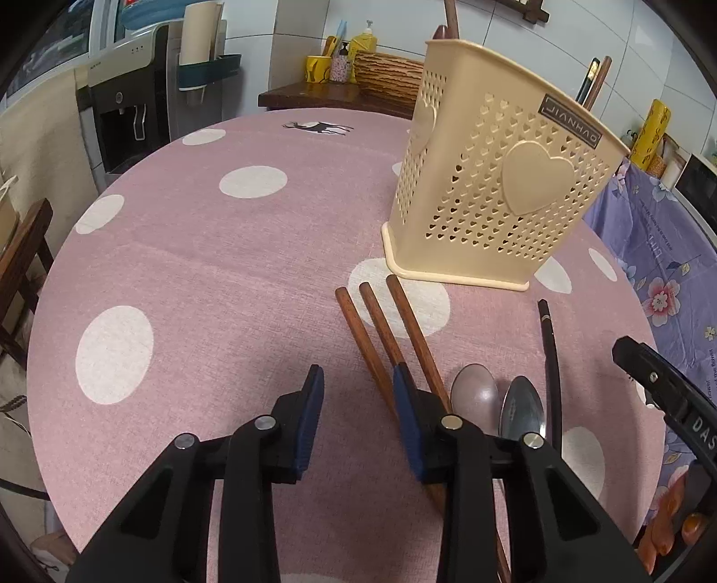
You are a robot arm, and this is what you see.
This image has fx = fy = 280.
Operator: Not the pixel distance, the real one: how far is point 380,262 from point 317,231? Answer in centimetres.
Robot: Estimated: 5.5 cm.
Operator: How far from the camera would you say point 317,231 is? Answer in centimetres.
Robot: It's 20.6 cm away.
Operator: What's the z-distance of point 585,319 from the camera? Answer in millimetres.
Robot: Estimated at 208 mm.
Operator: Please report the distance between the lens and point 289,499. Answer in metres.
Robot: About 0.097 m from the camera.
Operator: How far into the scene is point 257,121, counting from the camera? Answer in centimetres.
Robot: 36.5 cm from the camera.
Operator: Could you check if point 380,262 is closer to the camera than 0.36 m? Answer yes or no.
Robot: Yes
